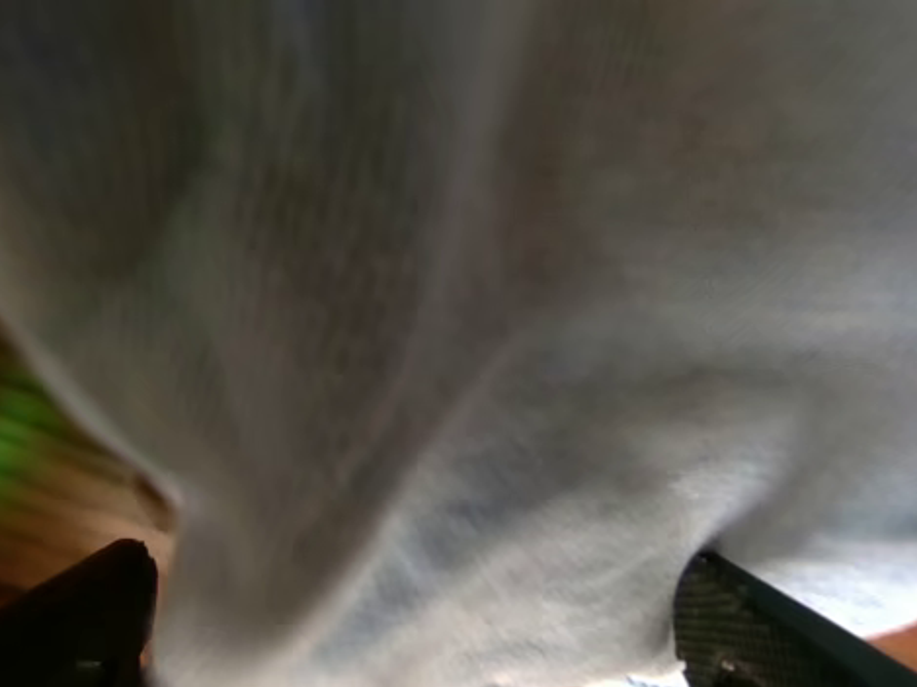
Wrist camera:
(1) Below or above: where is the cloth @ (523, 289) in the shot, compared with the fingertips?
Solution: Above
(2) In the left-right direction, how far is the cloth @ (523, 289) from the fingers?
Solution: Right: 0.01 m
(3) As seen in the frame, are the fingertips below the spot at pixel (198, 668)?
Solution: No
